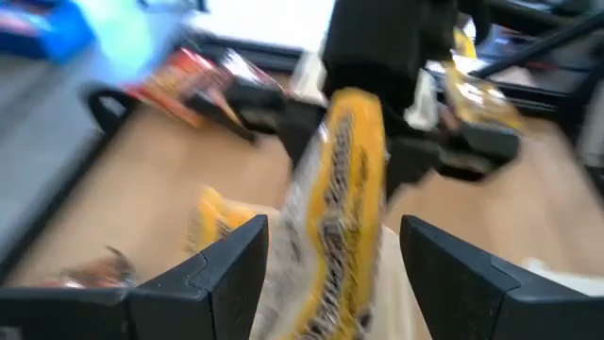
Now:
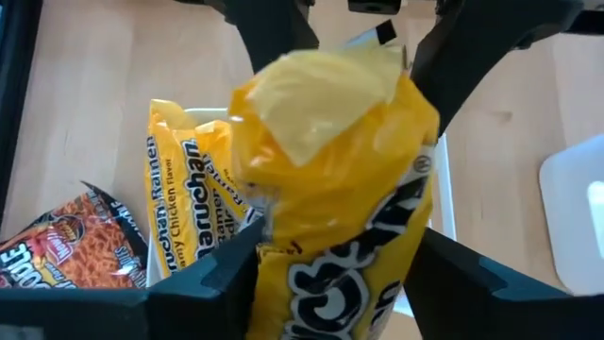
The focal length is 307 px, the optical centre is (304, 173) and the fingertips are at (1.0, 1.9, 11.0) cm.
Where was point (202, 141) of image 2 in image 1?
[232, 222]
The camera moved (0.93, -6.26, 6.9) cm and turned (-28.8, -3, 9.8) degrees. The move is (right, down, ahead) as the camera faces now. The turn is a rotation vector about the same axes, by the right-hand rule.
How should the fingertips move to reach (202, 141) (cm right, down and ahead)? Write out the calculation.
Match in image 1: (232, 222)
Lens distortion: small
Corrected for the turn = (232, 222) rotated by (28.8, 3, -9.8) degrees = (242, 75)
Disparity in y = 75 - 141 = -66 px
Pixels from centre = 75 - 173 = -98 px
Depth = (focal length * move down - pixels from centre * move ahead) / disparity = (307 * (-6.26) - (-98) * 6.9) / (-66) = (-1921.82 - (-676.2)) / (-66) = -1245.62 / (-66) = 18.9 cm
Right of the camera = (x - centre x) * depth / focal length = (202 - 304) * 18.9 / 307 = -6.3 cm
Down from the camera = (y - centre y) * depth / focal length = (141 - 173) * 18.9 / 307 = -2.0 cm
From the fingertips = (right, down, depth) - fingertips = (-6.3, -2.0, 18.9) - (1.0, 1.9, 11.0) = (-7.3, -3.9, 7.9) cm
Would closing now pinch that exact spot? no
